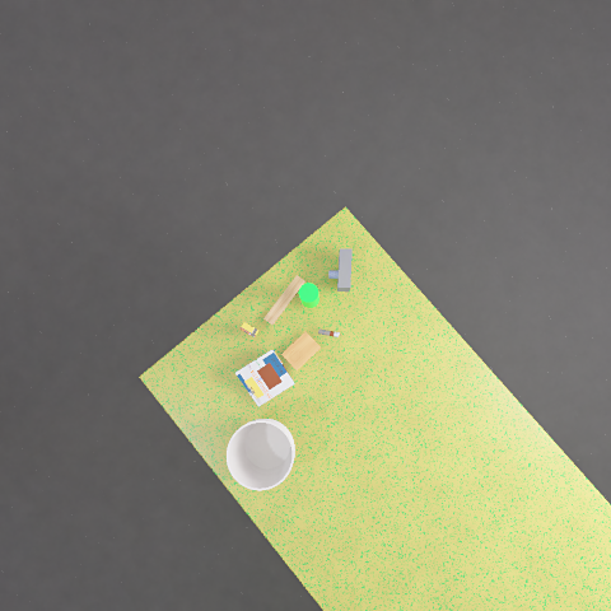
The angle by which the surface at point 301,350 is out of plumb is 83 degrees.
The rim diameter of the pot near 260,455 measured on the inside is 11 cm.
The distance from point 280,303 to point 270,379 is 16 cm.
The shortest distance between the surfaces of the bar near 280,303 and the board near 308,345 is 6 cm.
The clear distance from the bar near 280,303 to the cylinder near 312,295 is 1 cm.
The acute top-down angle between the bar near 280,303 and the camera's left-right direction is 53 degrees.
